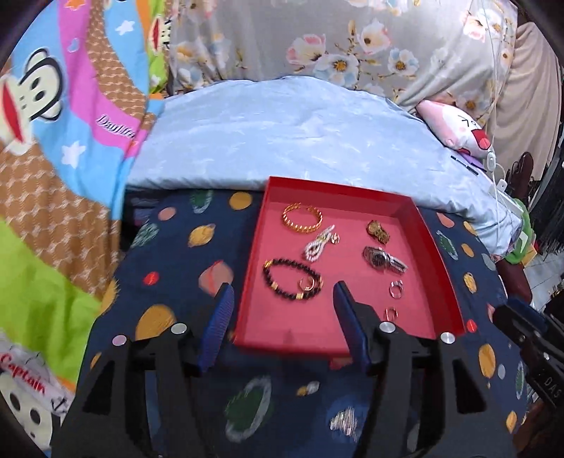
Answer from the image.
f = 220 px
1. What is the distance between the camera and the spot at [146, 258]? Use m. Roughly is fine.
~0.25 m
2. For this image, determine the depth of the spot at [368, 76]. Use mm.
~810 mm
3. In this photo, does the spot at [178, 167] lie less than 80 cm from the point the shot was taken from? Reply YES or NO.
YES
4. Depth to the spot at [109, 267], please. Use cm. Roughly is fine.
~25 cm
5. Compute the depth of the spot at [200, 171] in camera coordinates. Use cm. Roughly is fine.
~34 cm
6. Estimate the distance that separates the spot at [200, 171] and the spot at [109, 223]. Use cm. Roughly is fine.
~18 cm
